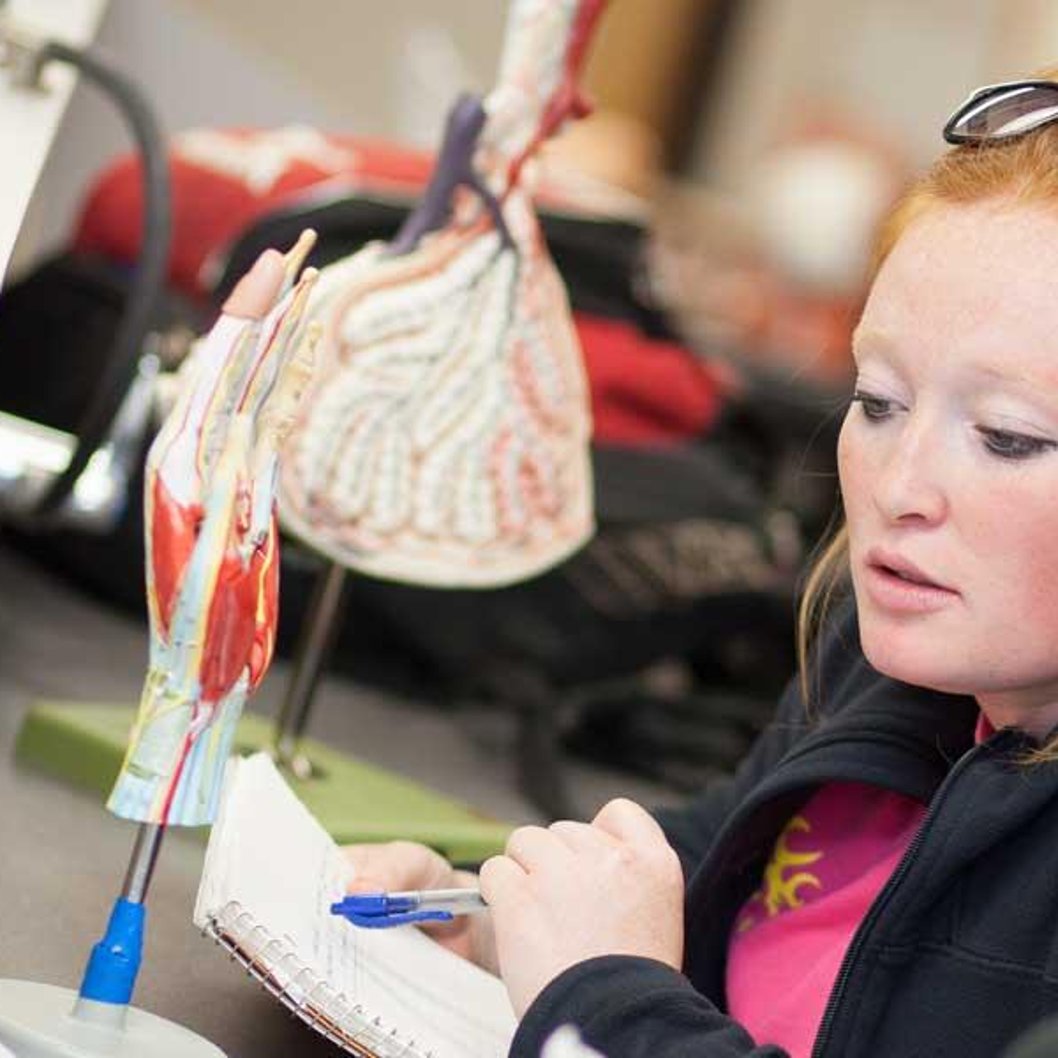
Q1. Tell me how far into the scene the metal rod seen at x=311, y=672 sits, measured from the camera. I need it in m. No need to be exact. Return JSON.
A1. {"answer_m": 1.9}

